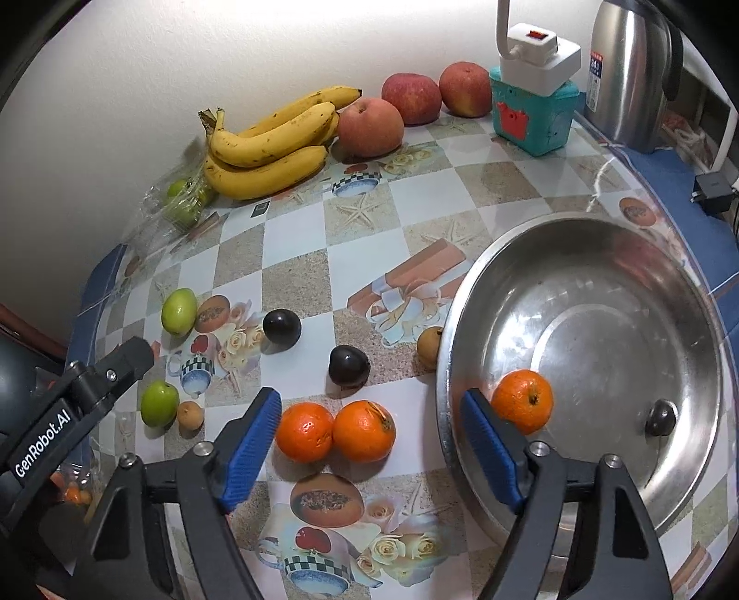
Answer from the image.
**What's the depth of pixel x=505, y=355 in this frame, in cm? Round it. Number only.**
17

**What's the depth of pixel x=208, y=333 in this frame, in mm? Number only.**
245

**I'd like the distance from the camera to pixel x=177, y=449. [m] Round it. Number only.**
0.20

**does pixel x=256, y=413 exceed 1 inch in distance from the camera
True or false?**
True.

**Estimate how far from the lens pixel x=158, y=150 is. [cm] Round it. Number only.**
32

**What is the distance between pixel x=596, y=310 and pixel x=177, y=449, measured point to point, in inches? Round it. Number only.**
15

